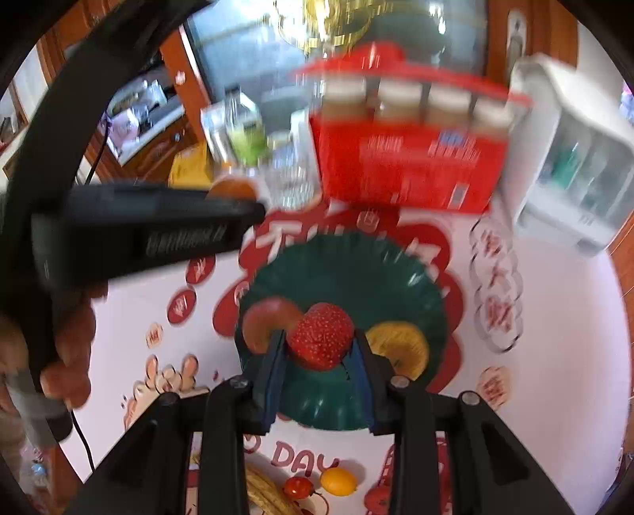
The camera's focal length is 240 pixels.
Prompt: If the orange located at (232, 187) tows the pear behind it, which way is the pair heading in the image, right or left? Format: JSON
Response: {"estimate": "left"}

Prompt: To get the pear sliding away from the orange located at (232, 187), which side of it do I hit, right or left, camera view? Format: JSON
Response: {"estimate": "left"}

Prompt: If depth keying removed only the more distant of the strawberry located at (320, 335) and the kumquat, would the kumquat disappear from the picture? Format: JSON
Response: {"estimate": "yes"}

